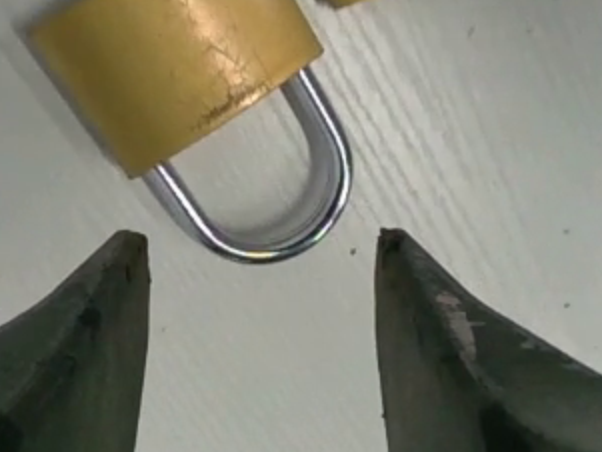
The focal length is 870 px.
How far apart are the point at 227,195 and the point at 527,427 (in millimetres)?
198

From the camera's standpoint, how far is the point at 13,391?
8.2 cm

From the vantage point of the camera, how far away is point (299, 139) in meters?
0.265

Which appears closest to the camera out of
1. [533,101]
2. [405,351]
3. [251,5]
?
[405,351]

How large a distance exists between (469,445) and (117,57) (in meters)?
0.167

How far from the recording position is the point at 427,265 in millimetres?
126

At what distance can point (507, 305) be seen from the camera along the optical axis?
1.008ft

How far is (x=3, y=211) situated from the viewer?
0.245 meters

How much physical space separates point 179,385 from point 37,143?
90 millimetres

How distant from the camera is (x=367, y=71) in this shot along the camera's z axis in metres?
0.264

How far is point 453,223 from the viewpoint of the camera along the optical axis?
0.290 meters

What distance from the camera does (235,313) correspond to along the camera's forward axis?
277 millimetres

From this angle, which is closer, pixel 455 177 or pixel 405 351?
pixel 405 351

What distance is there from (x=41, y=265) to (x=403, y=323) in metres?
0.165

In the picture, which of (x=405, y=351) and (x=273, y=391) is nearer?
(x=405, y=351)

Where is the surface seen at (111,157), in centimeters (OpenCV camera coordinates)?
(-5.5, -2.0, 24.9)

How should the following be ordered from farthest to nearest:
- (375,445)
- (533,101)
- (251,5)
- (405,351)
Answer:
(375,445)
(533,101)
(251,5)
(405,351)

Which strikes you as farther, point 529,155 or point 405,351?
point 529,155

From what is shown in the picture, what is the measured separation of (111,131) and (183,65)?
0.089 feet

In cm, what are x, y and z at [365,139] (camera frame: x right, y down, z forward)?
(2.0, -2.8, 27.2)

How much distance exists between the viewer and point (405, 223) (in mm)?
285

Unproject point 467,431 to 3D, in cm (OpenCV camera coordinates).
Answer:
(1.5, 1.8, 8.1)
